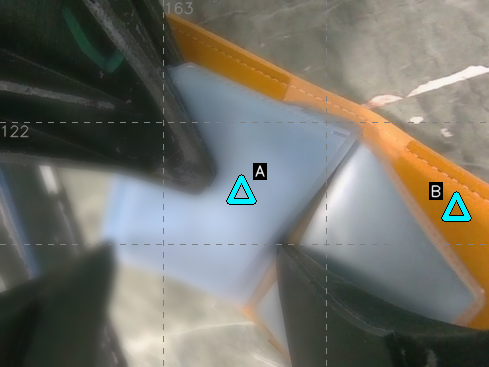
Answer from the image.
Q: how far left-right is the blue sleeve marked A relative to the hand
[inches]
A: That's 0.7 inches to the right.
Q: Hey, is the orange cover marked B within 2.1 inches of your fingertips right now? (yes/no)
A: No.
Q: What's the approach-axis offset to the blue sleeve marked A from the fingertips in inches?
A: Around 0.3 inches to go.
